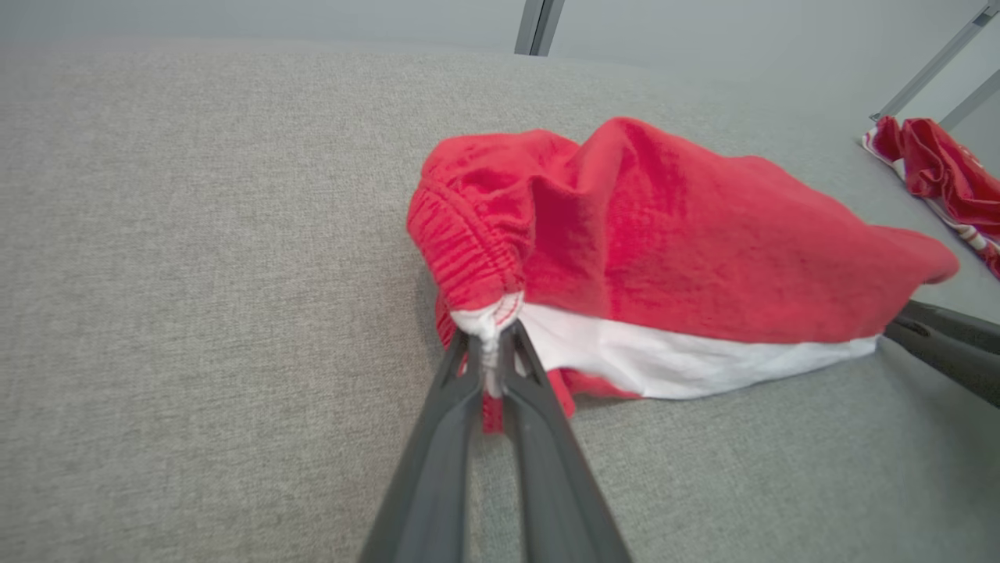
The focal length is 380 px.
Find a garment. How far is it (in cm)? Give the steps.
Pixel: (692, 278)
Edge pixels: (669, 135), (700, 395)
Size in the image = √((700 − 669)² + (395 − 135)²) = 262 px
Real size ≈ 11.1 cm
Distance from the camera = focal length × real size ÷ size in the image = 380 × 11.1 ÷ 262 = 16.1 cm
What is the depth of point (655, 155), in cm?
13.9
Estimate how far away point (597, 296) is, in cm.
13.8
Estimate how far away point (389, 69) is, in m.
0.277
